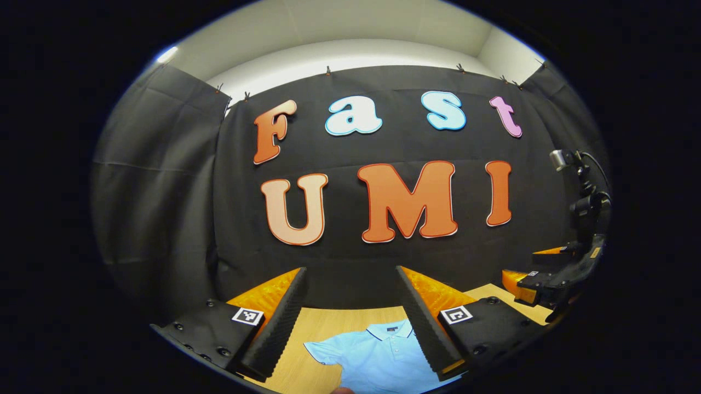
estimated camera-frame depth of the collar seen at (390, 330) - 17.6 inches
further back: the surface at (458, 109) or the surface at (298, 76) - the surface at (298, 76)
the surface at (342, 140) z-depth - 26.2 inches
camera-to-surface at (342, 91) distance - 28.2 inches
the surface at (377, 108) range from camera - 26.3 inches
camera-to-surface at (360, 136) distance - 25.8 inches
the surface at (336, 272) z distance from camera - 25.0 inches
